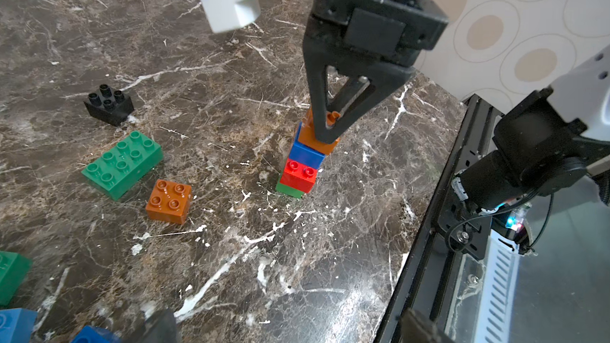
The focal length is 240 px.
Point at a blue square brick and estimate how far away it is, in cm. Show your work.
Location: (302, 154)
Opposite edges: (293, 143), (325, 156)
Span in the image = sqrt((325 - 293)^2 + (156 - 143)^2) = 35 px
Actual span ≈ 3.2 cm
Distance = focal length * actual span / span in the image = 240 * 3.2 / 35 = 21.9 cm
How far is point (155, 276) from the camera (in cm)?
21.0
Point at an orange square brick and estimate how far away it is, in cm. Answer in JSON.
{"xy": [171, 195], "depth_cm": 22.9}
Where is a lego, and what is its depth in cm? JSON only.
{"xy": [136, 155], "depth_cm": 23.8}
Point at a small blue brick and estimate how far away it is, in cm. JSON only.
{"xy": [95, 341], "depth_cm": 14.9}
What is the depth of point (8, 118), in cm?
24.4
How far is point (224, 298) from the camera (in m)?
0.216
